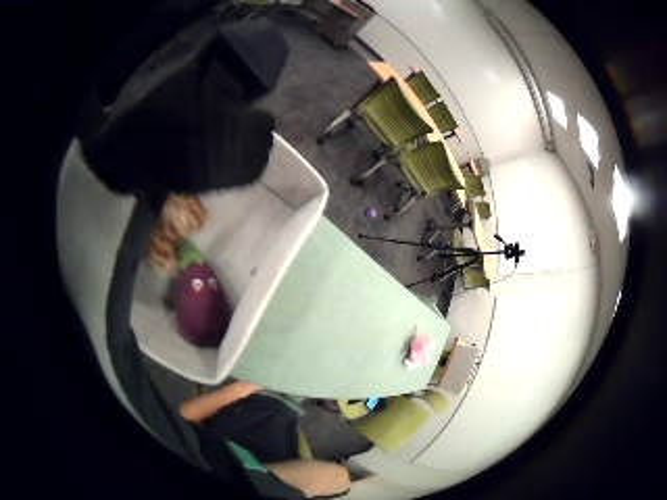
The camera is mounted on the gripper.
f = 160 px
Of the surface at x=303, y=101 and the surface at x=392, y=292, which sits deeper in the scene? -> the surface at x=303, y=101
Of the surface at x=363, y=367 and the surface at x=290, y=138, which sits deeper in the scene? -> the surface at x=290, y=138
Of the surface at x=380, y=323 and the surface at x=332, y=188, which sits deeper in the scene? -> the surface at x=332, y=188
